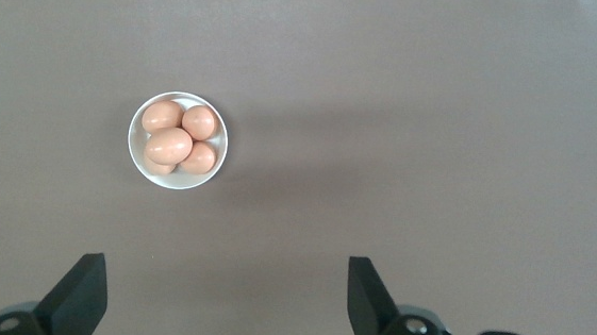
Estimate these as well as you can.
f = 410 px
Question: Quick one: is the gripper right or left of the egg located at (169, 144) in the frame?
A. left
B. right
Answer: B. right

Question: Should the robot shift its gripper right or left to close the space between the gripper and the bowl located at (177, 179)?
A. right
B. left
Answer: B. left

